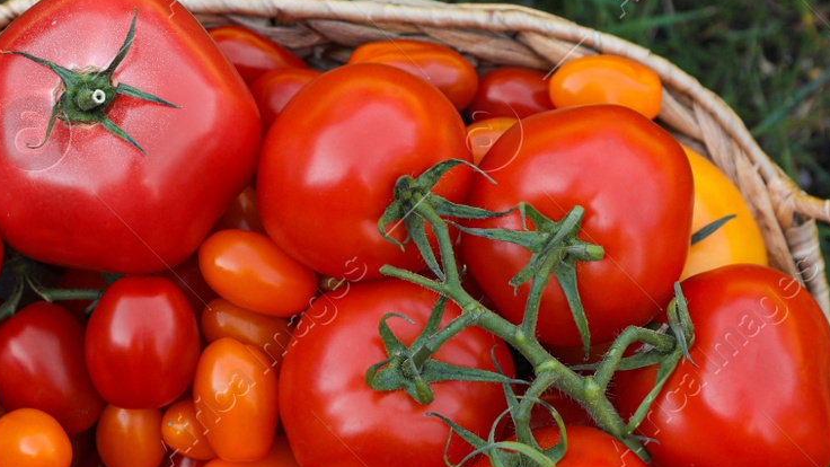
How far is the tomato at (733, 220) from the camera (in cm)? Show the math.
Edges: (686, 146), (684, 278)
Physical size ≈ 4.2 cm
Apparent size = √((686 − 684)² + (278 − 146)²) = 132 px
Focal length ≈ 2570 px
Depth = focal length × physical size / apparent size = 2570 × 4.2 / 132 = 81.8 cm
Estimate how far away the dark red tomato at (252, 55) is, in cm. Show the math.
Edges: (210, 29), (306, 67)
Physical size ≈ 3.4 cm
Apparent size = √((306 − 210)² + (67 − 29)²) = 103 px
Depth = focal length × physical size / apparent size = 2570 × 3.4 / 103 = 84.8 cm
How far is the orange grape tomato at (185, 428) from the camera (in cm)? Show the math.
Edges: (182, 398), (207, 460)
Physical size ≈ 2.1 cm
Apparent size = √((207 − 182)² + (460 − 398)²) = 67 px
Depth = focal length × physical size / apparent size = 2570 × 2.1 / 67 = 80.6 cm
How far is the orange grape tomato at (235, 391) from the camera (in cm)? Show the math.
Edges: (234, 338), (234, 460)
Physical size ≈ 3.8 cm
Apparent size = 460 − 338 = 122 px
Depth = focal length × physical size / apparent size = 2570 × 3.8 / 122 = 80.0 cm
